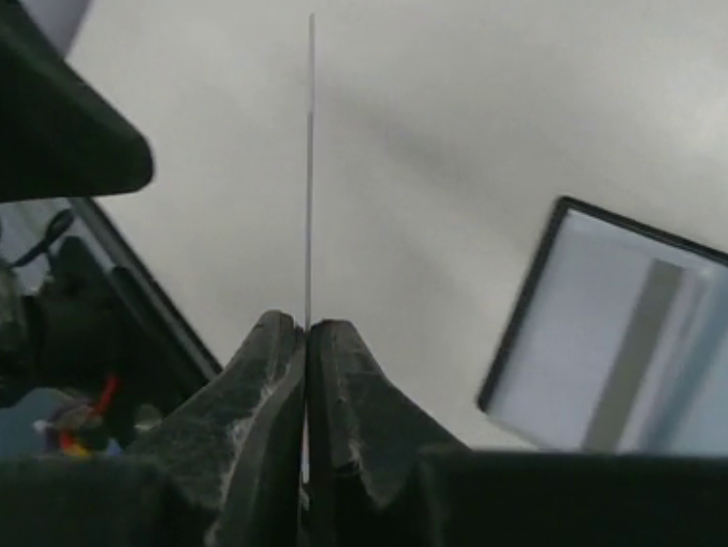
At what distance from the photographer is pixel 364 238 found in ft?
1.328

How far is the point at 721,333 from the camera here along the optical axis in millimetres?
282

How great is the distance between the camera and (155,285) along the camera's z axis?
512 mm

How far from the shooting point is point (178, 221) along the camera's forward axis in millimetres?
506

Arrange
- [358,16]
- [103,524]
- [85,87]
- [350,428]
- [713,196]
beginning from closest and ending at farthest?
[103,524]
[350,428]
[85,87]
[713,196]
[358,16]

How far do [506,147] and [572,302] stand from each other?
0.082 metres

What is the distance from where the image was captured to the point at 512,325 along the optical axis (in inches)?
13.40

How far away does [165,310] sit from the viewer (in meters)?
0.497

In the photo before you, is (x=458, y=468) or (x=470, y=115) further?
(x=470, y=115)

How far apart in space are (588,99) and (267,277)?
0.207 m

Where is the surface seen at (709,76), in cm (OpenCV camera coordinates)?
(13.7, -7.8, 30.3)

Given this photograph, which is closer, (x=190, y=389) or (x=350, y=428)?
(x=350, y=428)

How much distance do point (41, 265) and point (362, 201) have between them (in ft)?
1.041

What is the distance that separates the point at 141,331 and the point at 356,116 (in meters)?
0.209

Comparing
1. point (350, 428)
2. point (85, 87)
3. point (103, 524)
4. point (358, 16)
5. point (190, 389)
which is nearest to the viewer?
point (103, 524)

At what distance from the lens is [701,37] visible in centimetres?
30.6

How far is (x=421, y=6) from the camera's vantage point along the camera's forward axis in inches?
15.62

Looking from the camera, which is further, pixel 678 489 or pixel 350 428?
pixel 350 428

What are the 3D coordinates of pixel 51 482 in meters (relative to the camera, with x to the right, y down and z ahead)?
(-0.013, 0.009, 0.032)

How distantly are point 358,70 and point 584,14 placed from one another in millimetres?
130

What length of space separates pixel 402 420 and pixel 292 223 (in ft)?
1.162

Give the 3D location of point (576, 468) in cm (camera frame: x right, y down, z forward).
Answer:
(0.9, 0.8, 3.4)

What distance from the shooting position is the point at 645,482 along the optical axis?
33 mm
